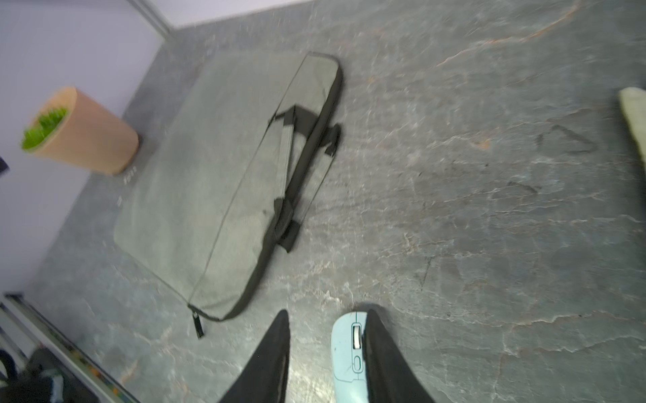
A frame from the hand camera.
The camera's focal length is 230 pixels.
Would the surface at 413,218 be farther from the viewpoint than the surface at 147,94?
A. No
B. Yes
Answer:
A.
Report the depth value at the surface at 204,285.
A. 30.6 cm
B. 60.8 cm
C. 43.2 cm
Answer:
A.
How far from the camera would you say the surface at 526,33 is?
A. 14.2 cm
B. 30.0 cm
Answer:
B.
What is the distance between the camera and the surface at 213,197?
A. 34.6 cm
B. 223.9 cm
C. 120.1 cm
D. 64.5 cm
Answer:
A.
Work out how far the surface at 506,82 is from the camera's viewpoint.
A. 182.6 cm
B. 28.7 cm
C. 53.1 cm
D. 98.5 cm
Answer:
B.
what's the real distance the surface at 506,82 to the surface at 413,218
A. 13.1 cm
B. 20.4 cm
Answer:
B.
